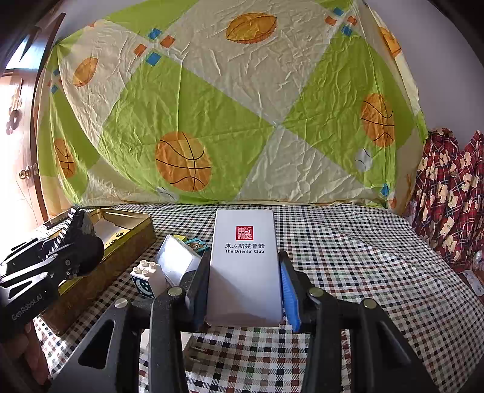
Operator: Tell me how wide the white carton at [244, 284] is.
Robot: 3.9 centimeters
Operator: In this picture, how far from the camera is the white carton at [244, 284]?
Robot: 9.6 centimeters
